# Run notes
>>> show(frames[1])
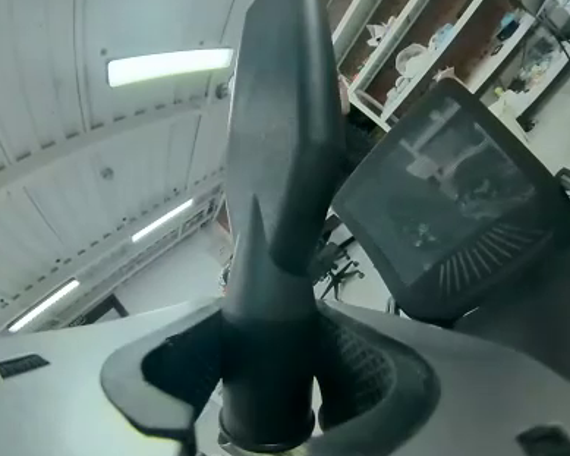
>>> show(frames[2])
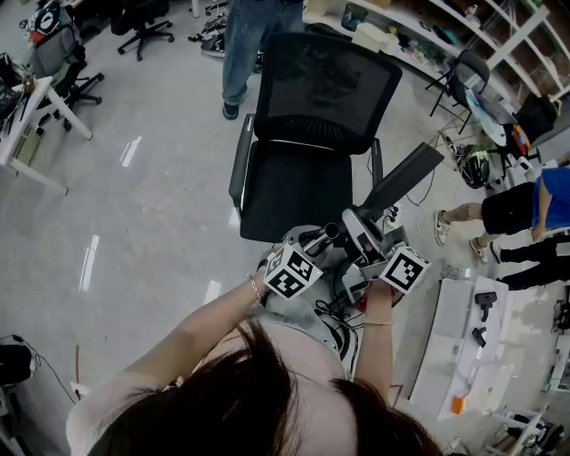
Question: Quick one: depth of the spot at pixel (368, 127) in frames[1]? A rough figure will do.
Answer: 238 centimetres

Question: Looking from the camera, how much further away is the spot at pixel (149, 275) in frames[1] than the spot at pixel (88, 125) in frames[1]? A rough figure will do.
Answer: 331 centimetres

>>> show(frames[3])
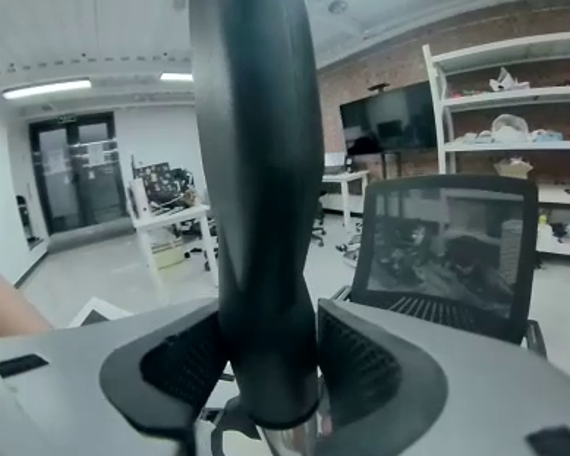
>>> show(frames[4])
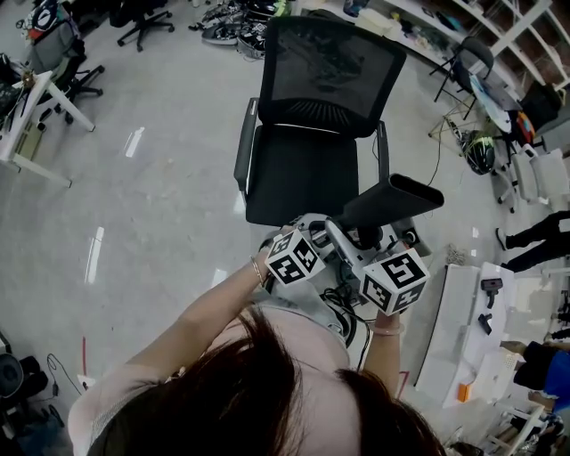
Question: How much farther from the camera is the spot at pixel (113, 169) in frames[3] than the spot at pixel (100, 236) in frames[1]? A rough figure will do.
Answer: 108 centimetres

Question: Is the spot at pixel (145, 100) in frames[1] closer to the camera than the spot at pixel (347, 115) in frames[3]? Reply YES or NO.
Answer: YES

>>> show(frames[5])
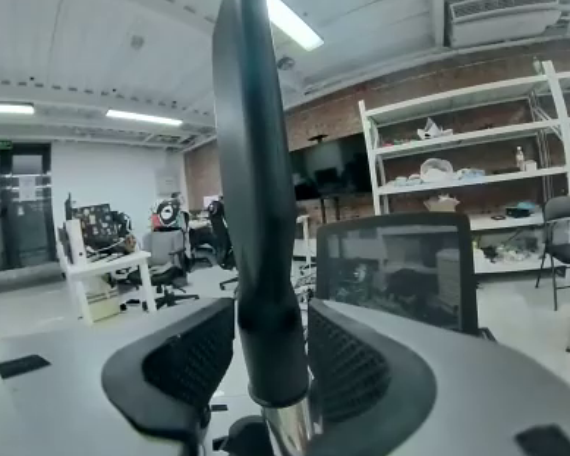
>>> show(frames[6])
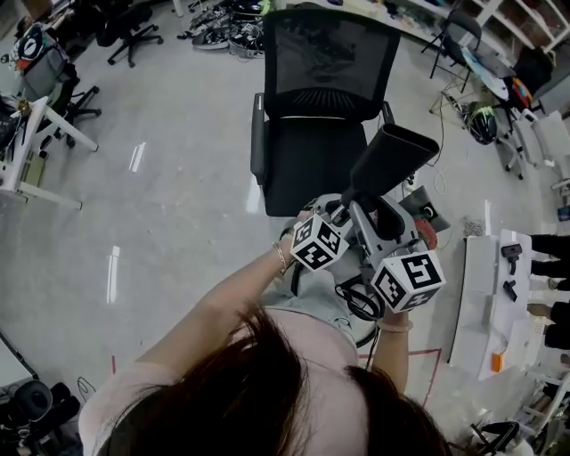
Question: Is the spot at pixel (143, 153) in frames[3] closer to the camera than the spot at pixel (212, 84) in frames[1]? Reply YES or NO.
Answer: NO

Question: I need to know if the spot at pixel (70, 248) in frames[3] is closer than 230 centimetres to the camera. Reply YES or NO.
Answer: NO

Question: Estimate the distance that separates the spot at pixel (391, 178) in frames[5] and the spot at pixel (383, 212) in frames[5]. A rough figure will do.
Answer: 48 centimetres

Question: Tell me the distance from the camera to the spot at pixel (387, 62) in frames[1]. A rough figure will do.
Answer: 208 centimetres

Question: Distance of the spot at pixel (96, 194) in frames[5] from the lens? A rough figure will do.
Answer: 388 centimetres

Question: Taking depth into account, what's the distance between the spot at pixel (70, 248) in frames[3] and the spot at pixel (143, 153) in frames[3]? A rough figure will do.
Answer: 267 centimetres

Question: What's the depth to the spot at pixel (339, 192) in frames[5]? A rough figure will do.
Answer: 290 centimetres

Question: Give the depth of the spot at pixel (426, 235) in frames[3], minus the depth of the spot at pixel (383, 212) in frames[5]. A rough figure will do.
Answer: -224 centimetres

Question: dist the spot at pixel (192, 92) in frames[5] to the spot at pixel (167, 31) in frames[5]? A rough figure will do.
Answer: 154 centimetres

